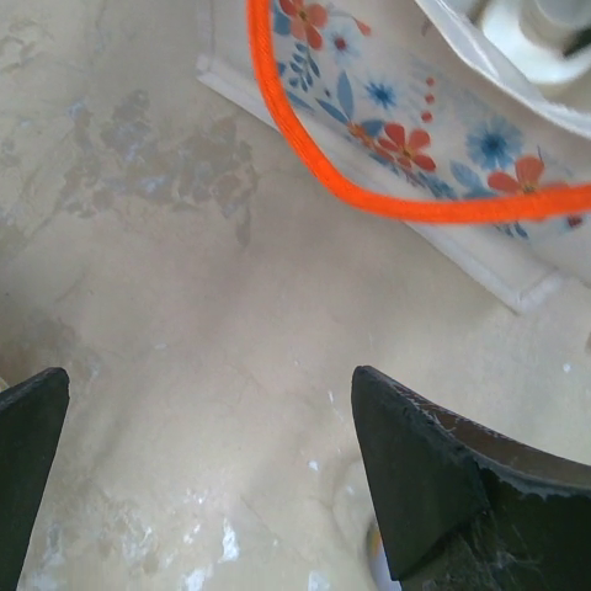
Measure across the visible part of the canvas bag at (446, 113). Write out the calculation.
Real size: about 9.8 cm
Endpoints: (410, 219), (476, 31)
Size in pixels = sqrt((476 - 410)^2 + (219 - 31)^2) = 199 px
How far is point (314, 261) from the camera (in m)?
0.39
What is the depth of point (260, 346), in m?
0.38
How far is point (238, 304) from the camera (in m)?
0.39
